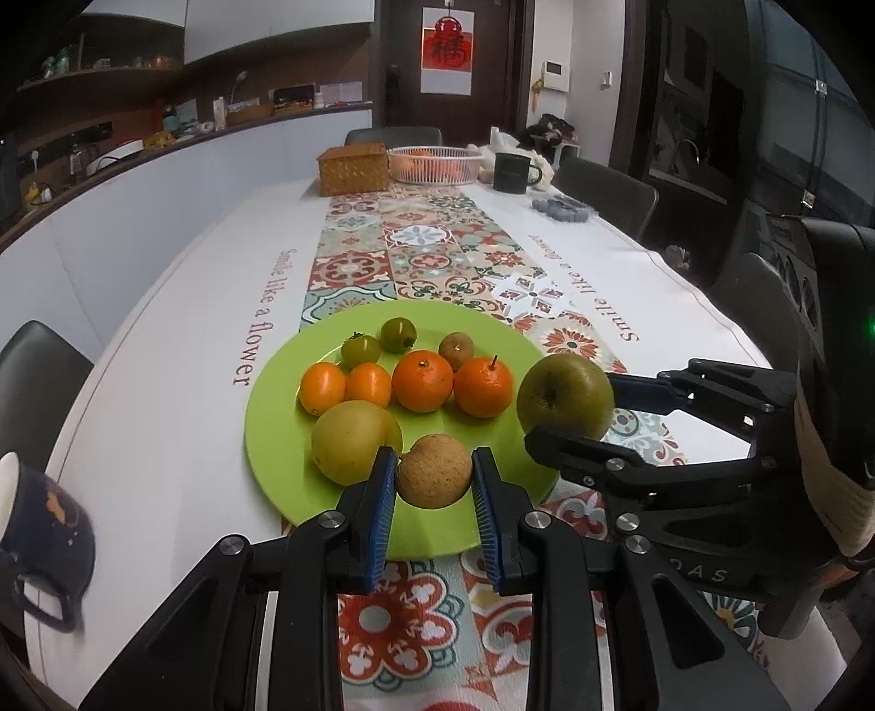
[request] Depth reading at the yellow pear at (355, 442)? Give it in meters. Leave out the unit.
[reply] 0.162
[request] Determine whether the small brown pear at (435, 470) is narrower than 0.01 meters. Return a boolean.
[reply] False
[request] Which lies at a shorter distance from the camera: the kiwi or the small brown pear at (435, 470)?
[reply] small brown pear
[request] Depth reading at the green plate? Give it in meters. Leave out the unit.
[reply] 0.193
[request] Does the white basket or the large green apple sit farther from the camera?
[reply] white basket
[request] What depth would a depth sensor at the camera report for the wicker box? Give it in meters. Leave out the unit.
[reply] 0.627
